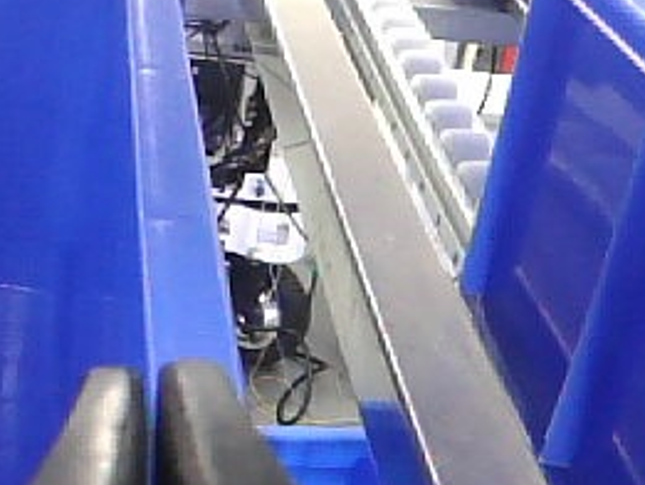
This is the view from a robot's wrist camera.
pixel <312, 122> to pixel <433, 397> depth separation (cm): 17.5
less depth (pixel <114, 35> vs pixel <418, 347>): pixel <114, 35>
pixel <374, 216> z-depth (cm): 50.6
